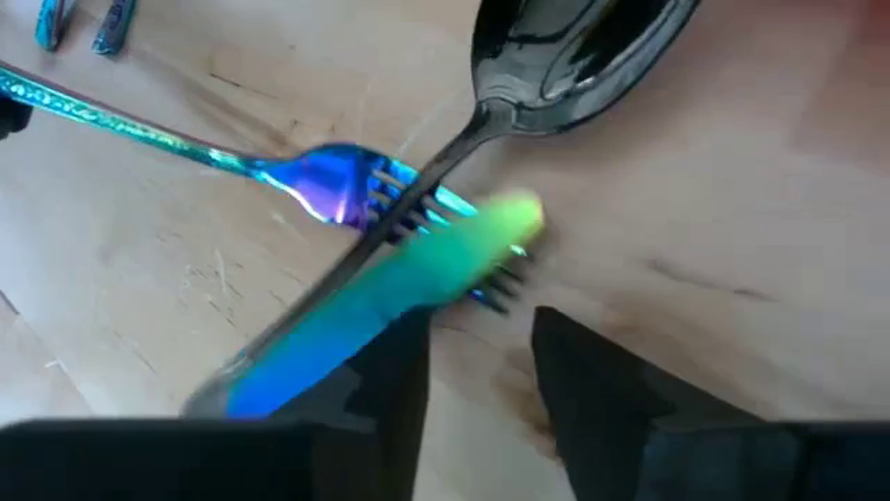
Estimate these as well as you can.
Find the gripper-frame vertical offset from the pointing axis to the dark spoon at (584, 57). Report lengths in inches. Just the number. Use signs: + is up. 2.4
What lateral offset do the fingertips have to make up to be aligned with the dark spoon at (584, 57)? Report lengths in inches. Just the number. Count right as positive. 0.9
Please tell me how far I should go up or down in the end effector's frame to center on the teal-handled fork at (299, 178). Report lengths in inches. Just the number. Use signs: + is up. 1.0
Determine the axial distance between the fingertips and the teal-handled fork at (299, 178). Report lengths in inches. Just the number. 2.1
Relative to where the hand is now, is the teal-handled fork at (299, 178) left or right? left
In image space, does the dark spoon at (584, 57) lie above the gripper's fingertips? yes
